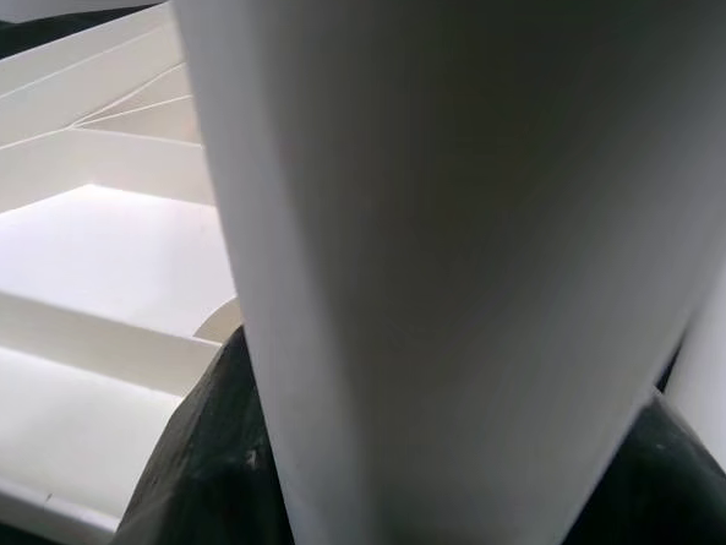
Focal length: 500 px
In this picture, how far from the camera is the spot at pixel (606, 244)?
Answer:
~5.1 centimetres
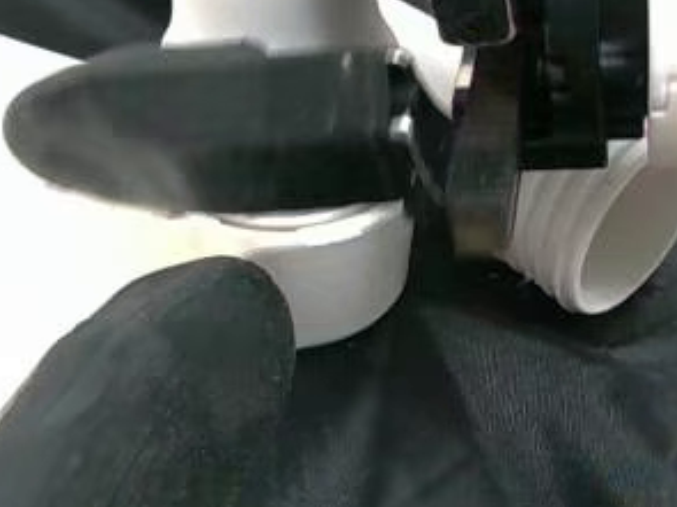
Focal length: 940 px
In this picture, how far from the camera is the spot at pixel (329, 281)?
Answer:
~18.6 centimetres
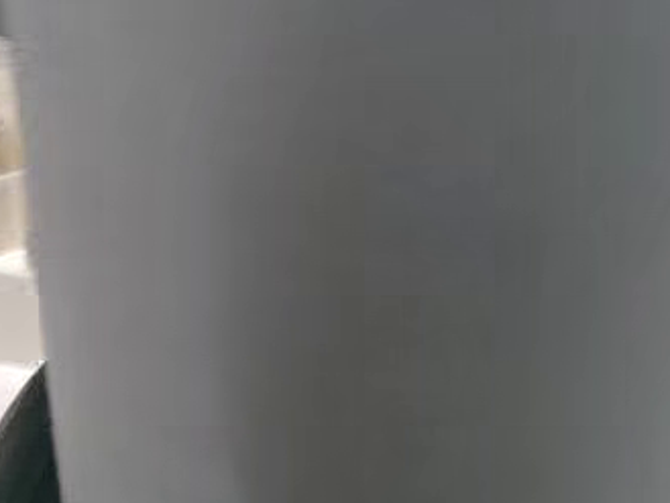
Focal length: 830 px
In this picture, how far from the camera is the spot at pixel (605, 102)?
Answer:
~4.6 centimetres
